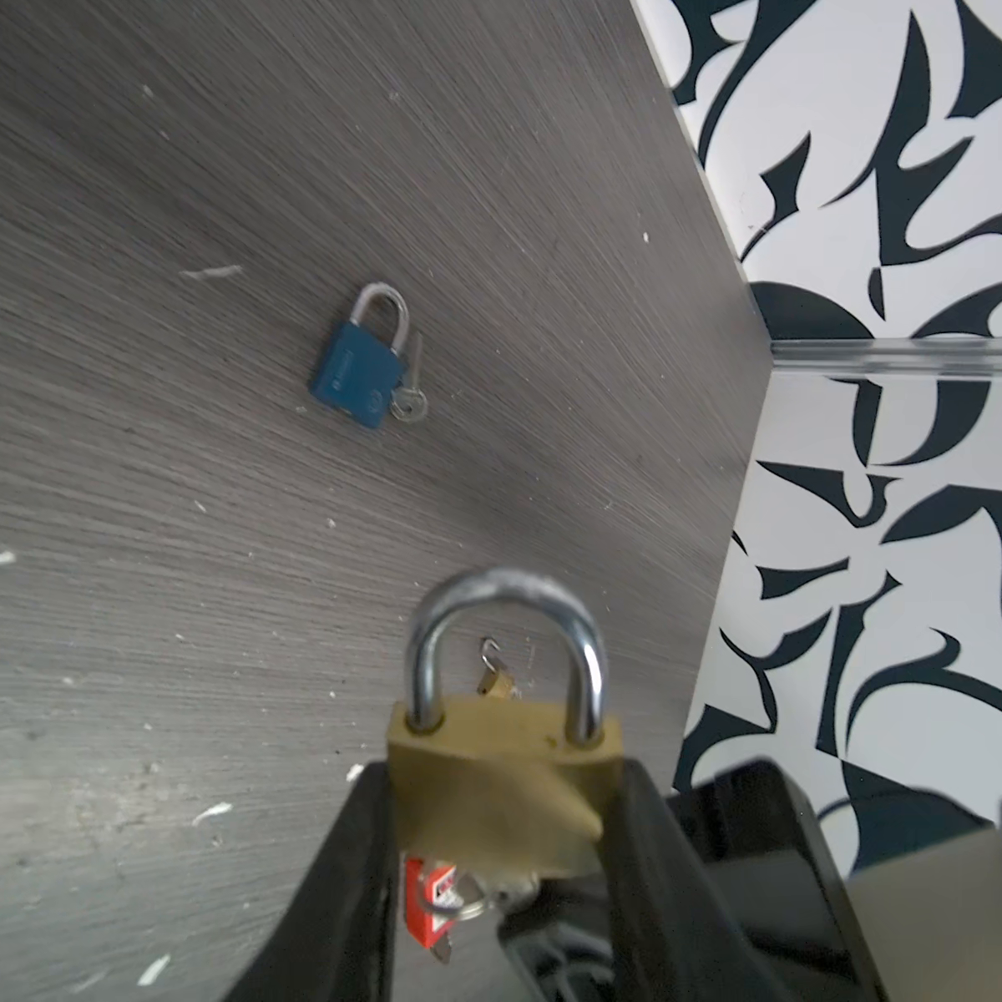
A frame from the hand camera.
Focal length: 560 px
> would the blue padlock at (362, 366) travel farther from the camera or closer to it on its way to the brass padlock at (507, 784)?
Closer
> Does the brass padlock at (507, 784) measure over 2.1 cm across?
Yes
> In this gripper camera view, is the blue padlock at (362, 366) narrow enough to fit between fingers that open to 1.7 cm?
No
> To place the blue padlock at (362, 366) at the brass padlock at (507, 784), would a person move it down or up in the picture?
Down
